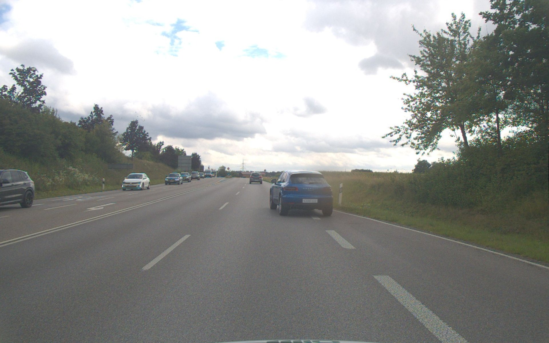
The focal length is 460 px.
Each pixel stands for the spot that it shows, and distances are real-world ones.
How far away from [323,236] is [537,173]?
8758 millimetres

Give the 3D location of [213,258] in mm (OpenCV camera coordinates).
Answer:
(-1146, 1504, 8088)

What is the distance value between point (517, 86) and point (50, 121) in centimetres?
3998

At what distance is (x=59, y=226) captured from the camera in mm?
13208

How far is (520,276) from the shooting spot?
23.4 feet

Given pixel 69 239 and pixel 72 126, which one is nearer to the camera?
pixel 69 239

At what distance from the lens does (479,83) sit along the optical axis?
18766mm

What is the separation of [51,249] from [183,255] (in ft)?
9.46

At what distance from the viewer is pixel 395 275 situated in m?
6.94

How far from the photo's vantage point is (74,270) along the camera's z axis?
727 cm

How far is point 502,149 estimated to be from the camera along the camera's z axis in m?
19.9

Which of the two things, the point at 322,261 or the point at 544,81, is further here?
the point at 544,81

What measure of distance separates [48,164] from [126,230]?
32242 millimetres

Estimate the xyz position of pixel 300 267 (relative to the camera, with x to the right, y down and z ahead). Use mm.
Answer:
(351, 1524, 7485)

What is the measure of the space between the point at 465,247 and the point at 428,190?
34.8ft

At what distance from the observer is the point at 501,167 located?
1795 centimetres

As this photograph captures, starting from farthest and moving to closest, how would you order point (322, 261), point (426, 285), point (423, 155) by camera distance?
1. point (423, 155)
2. point (322, 261)
3. point (426, 285)

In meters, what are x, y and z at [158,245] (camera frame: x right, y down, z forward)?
(-2.52, 1.53, 9.67)

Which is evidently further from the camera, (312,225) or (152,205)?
(152,205)

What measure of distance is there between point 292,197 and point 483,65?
9453mm

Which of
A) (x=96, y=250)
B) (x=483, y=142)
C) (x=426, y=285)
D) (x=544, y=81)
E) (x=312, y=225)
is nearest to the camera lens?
(x=426, y=285)

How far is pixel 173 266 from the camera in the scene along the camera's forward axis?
24.7 ft

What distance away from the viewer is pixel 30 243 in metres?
9.95
